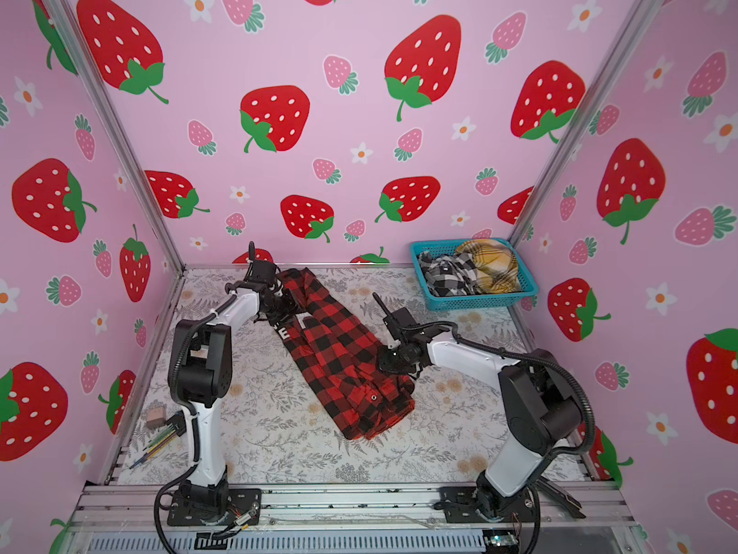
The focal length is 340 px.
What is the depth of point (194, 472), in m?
0.628
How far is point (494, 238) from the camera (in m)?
1.168
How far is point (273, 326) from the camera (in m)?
0.932
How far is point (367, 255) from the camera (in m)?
1.241
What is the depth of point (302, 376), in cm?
95.5
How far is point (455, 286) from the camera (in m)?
1.052
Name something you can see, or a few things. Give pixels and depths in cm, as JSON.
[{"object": "yellow plaid shirt", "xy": [496, 266], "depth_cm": 108.8}, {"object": "bundle of coloured wires", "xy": [157, 445], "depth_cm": 82.9}, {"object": "teal plastic laundry basket", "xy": [455, 273], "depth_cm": 108.6}, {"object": "black white plaid shirt", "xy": [446, 275], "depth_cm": 107.1}, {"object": "aluminium base rail", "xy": [104, 519], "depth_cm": 74.1}, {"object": "small brown block", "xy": [155, 416], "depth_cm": 86.4}]
